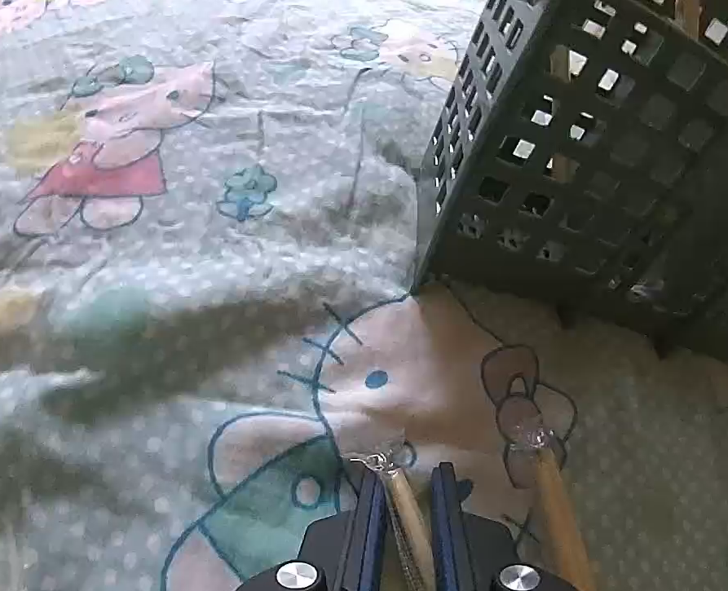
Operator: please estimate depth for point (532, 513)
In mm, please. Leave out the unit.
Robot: 119
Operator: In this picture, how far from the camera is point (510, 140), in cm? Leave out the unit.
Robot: 12.5
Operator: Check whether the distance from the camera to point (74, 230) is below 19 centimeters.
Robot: Yes.
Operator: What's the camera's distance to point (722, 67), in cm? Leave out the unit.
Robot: 9.2
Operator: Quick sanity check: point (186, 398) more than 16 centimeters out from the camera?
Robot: No.
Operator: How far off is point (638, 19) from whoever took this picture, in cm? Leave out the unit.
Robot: 9.0
